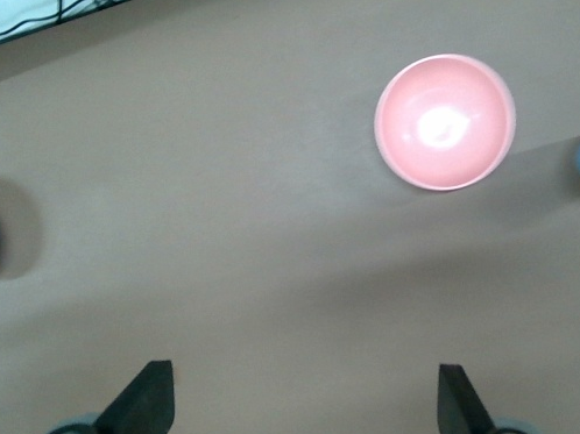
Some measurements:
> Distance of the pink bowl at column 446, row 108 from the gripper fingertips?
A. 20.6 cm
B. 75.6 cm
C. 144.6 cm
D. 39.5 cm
D
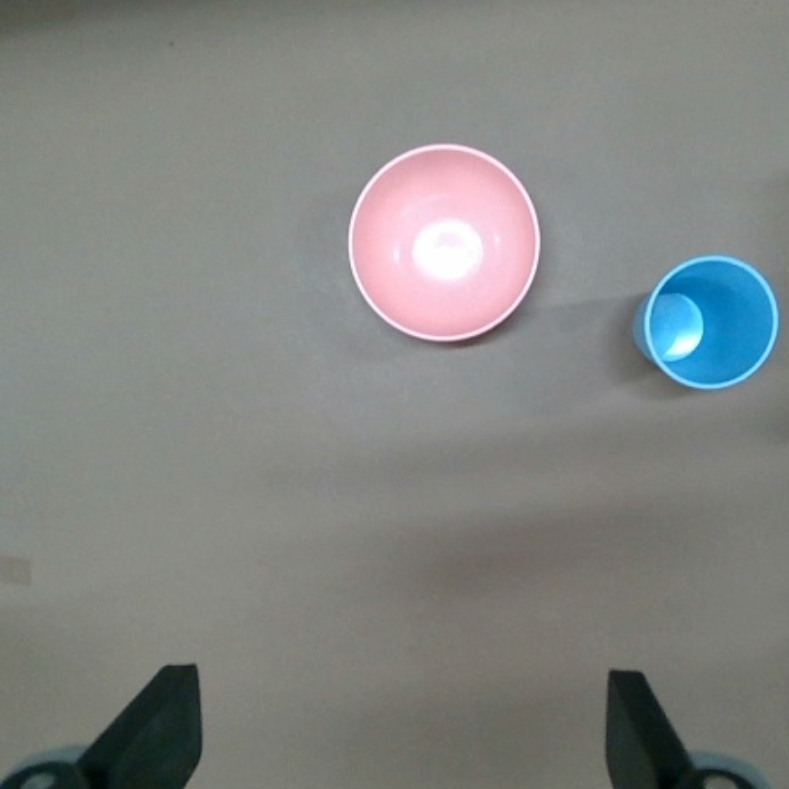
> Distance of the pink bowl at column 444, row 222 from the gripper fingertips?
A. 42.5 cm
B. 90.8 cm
A
